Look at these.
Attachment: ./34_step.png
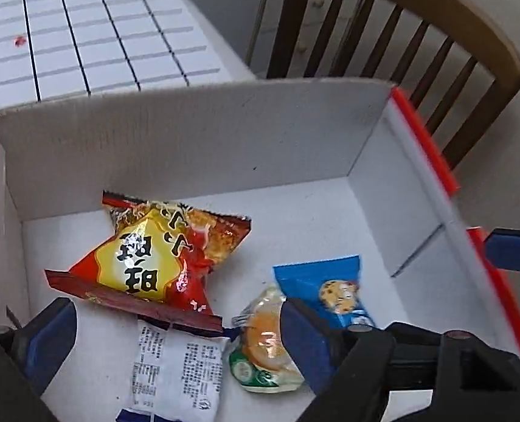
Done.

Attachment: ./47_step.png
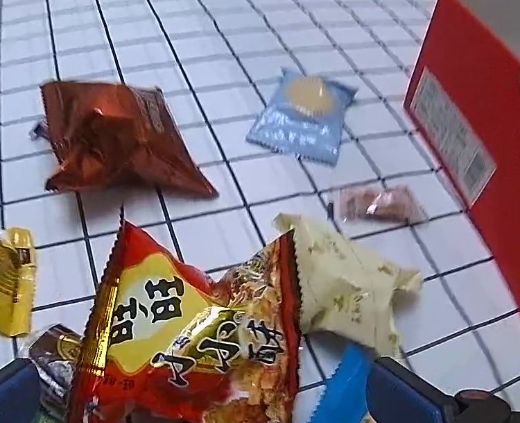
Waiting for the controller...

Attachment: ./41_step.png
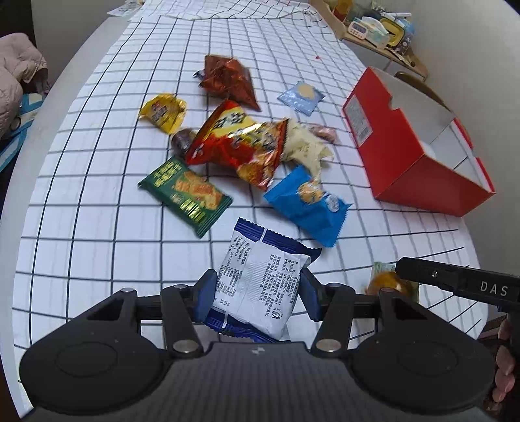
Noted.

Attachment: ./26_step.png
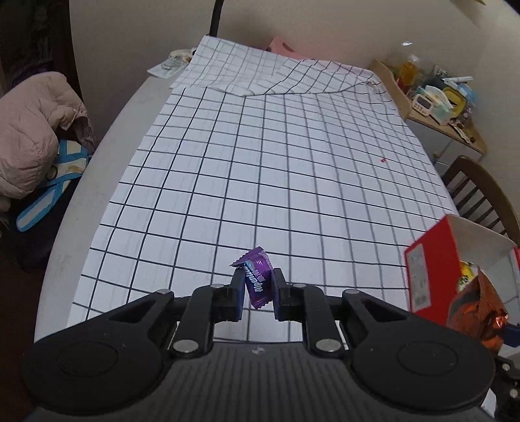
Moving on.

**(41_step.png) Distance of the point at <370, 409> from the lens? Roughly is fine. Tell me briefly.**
Roughly 35 millimetres from the viewpoint.

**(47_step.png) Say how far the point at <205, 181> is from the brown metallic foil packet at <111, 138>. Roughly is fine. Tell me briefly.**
Just about 66 millimetres.

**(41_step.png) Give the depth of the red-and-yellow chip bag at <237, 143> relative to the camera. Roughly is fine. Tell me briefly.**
Depth: 232 millimetres.

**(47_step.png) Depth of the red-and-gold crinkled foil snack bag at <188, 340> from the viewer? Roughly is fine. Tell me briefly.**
Somewhere near 187 millimetres.

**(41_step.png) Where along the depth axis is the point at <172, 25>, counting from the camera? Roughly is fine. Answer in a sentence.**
That's 449 millimetres.

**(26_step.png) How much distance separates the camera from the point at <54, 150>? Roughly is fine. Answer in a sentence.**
That's 554 millimetres.

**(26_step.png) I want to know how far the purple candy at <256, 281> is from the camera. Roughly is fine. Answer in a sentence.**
The camera is 134 millimetres from the purple candy at <256, 281>.

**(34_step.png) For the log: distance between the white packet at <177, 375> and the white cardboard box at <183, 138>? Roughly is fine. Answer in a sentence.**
I get 152 millimetres.

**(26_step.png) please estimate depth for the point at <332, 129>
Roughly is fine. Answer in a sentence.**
I'd estimate 516 millimetres.

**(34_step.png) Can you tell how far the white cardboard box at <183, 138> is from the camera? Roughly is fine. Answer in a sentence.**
I'd estimate 296 millimetres.

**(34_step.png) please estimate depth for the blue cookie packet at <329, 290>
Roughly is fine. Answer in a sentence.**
Its depth is about 292 millimetres.

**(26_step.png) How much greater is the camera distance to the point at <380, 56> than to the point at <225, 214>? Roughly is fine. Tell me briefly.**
417 millimetres, approximately.

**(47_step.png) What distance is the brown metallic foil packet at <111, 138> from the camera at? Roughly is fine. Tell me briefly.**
Around 267 millimetres.

